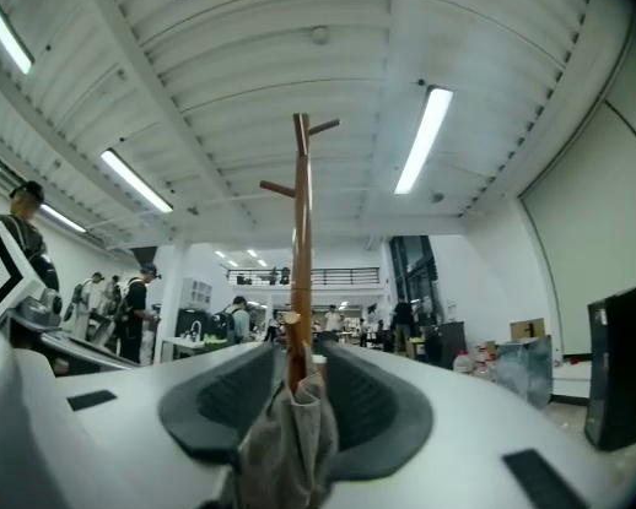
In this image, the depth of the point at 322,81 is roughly 135.9 centimeters.
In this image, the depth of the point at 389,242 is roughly 861.5 centimeters.
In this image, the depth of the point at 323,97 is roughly 151.2 centimeters.
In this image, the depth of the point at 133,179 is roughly 165.6 centimeters.
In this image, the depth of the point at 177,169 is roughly 212.6 centimeters.
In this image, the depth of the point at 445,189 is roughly 275.0 centimeters.
